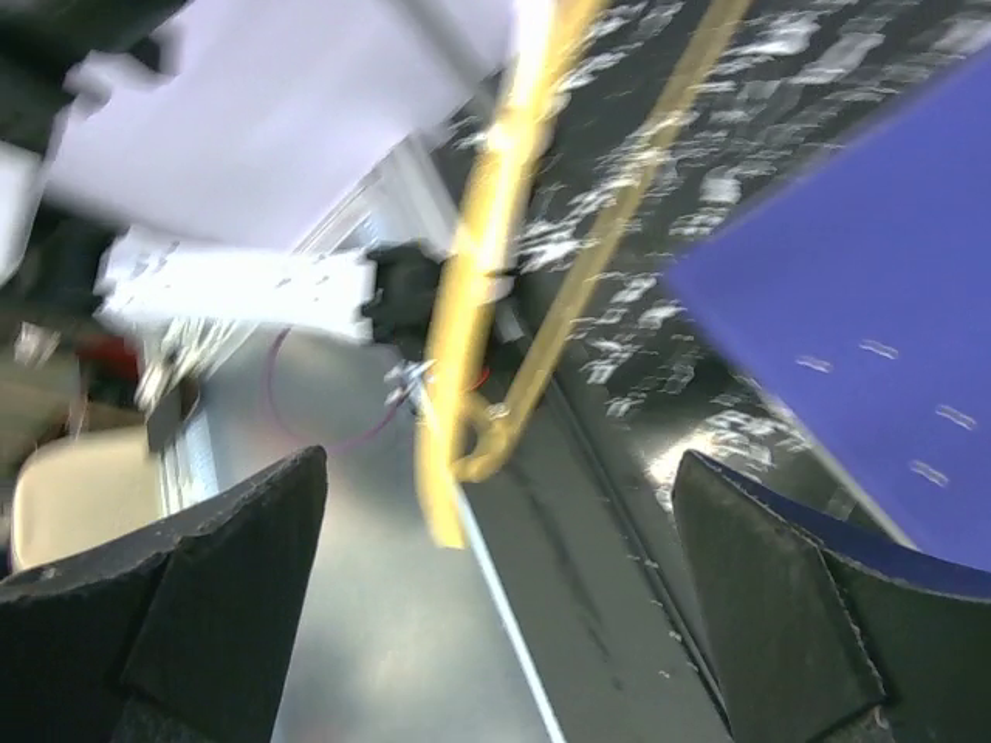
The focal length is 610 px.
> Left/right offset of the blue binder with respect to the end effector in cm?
From here, 21.3 cm to the right.
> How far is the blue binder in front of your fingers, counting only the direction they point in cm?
19.6 cm from the fingertips.
